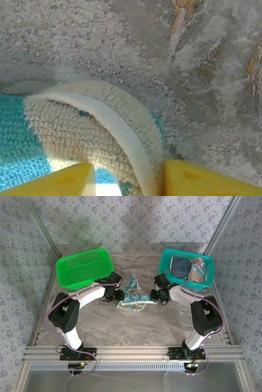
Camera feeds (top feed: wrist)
**Question:** Estimate how far from the lens the cream hem located at (124,130) is.
**Answer:** The cream hem located at (124,130) lies at roughly 9 cm from the camera.

